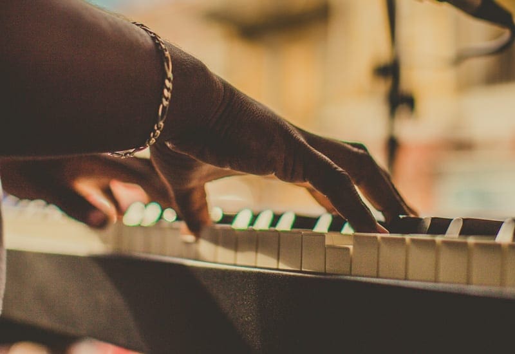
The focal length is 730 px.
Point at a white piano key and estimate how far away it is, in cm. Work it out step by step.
Position in the image: (485, 262)
Edges: (482, 239), (488, 284)
Size in the image = √((488 - 482)² + (284 - 239)²) = 45 px
Actual size ≈ 2.6 cm
Depth = focal length · actual size / size in the image = 730 · 2.6 / 45 = 42.2 cm
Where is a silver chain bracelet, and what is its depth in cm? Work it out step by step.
Position in the image: (163, 99)
Edges: (143, 149), (160, 37)
Size in the image = √((160 - 143)² + (149 - 37)²) = 113 px
Actual size ≈ 7.1 cm
Depth = focal length · actual size / size in the image = 730 · 7.1 / 113 = 45.9 cm
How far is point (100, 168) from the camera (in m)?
0.663
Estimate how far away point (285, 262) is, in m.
0.482
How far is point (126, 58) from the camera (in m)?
0.437
